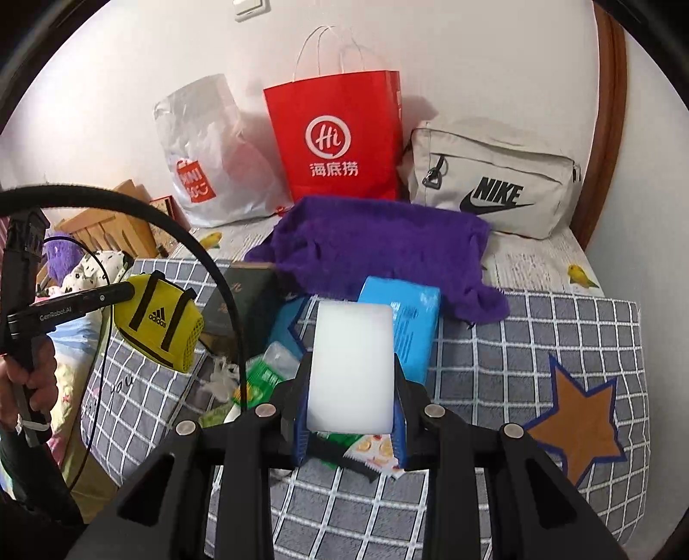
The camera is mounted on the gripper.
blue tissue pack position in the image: (409,327)
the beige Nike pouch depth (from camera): 38 cm
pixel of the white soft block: (352,366)
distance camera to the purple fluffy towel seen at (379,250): 42 cm
